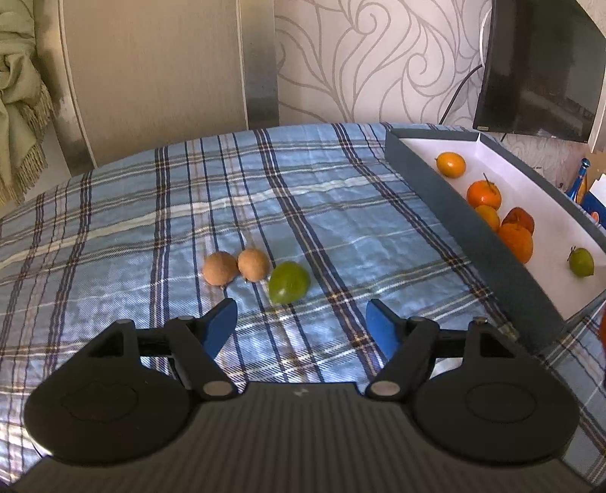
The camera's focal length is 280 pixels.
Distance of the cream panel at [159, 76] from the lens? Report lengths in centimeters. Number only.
34.0
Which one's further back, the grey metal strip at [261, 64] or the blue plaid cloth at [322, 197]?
grey metal strip
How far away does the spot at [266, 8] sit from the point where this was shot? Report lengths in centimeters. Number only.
31.0
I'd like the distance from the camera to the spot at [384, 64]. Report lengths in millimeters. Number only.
471
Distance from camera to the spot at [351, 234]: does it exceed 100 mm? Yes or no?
yes
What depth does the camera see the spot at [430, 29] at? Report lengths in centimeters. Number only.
42.9
